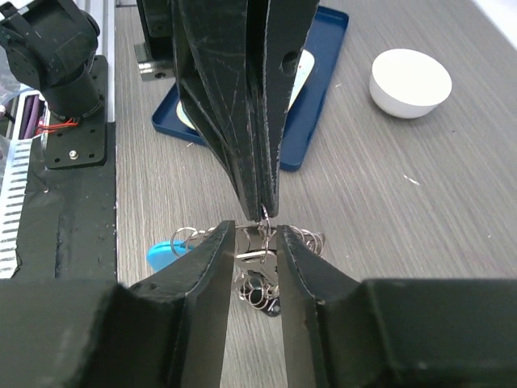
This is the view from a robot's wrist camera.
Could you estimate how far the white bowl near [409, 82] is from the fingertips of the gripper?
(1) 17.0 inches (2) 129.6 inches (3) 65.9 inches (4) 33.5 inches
1
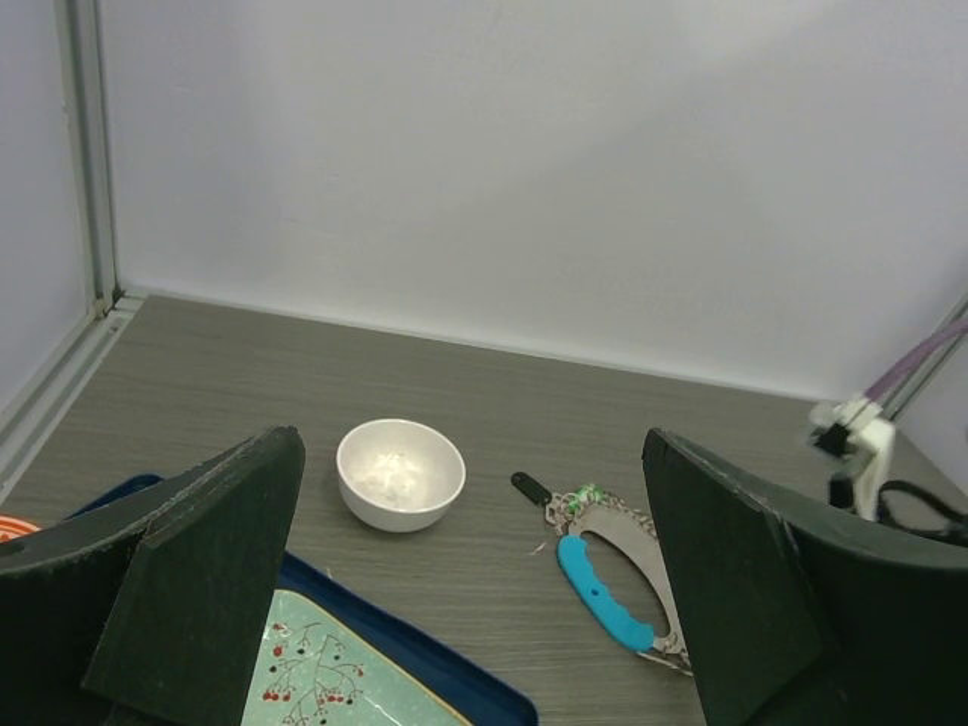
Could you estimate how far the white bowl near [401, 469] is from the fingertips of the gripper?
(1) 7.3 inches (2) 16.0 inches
2
